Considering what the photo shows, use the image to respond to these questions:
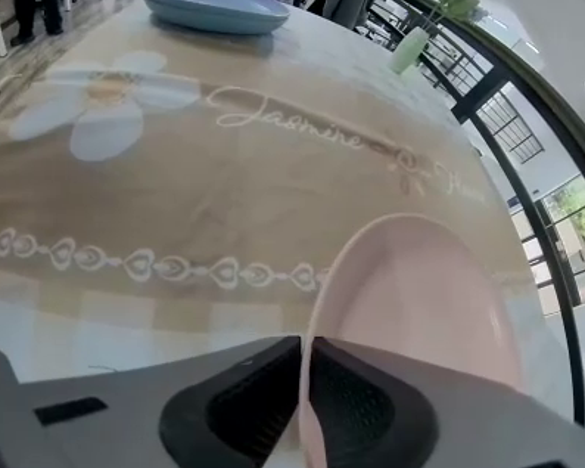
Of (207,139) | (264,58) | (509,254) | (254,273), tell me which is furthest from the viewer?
(509,254)

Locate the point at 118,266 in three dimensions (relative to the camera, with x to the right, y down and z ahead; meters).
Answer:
(-0.103, 0.019, 0.114)

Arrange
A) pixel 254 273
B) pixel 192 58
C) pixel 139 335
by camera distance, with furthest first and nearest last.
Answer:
pixel 192 58 > pixel 254 273 > pixel 139 335

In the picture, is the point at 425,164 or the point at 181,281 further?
the point at 425,164

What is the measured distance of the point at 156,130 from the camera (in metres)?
0.160

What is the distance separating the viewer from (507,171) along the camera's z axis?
459mm

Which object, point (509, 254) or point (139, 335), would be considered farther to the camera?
point (509, 254)

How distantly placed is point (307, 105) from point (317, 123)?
0.031m

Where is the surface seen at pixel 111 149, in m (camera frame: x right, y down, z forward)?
(-0.138, -0.062, 0.139)

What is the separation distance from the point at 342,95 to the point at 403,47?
1.164 ft

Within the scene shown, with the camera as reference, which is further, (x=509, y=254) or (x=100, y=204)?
(x=509, y=254)

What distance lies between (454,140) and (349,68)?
0.945 feet

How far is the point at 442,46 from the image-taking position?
287.4cm

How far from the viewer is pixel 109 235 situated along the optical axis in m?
0.118

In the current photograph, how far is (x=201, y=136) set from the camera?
173 mm

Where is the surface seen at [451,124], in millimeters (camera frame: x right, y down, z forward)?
(410, -285, 463)

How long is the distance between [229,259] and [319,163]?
4.99 inches

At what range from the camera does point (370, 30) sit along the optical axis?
9.470 feet

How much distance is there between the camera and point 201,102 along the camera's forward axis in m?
0.188

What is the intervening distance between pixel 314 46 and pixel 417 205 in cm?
36.5

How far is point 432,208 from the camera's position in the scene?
254 millimetres

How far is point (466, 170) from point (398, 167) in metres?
0.242

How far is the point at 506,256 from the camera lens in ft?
0.994
